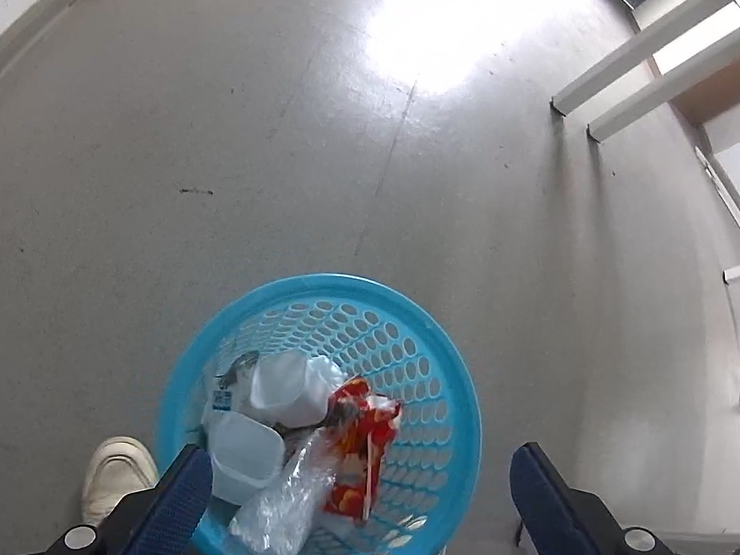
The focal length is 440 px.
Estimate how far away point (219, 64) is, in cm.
62.7
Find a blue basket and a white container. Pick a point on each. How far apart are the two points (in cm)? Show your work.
Blue basket: pixel (353, 320), depth ≈ 41.6 cm
White container: pixel (293, 388), depth ≈ 42.7 cm
Offset in the image plane ≈ 8.9 cm
Depth offset = 42.7 - 41.6 = 1.1 cm
Straight-line distance = √(offset in the image plane² + depth offset²) = √(8.9² + 1.1²) = 9.0 cm
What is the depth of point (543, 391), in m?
0.775
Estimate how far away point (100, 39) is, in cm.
53.8
